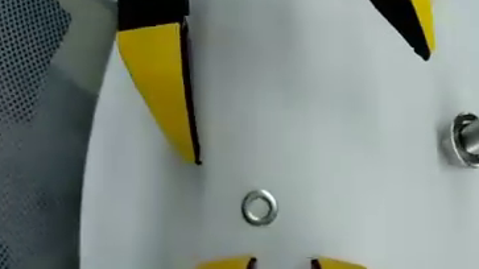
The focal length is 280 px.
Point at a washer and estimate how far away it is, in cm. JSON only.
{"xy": [259, 205], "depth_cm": 14.6}
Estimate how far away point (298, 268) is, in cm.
13.7
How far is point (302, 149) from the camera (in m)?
0.155
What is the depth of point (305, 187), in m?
0.149
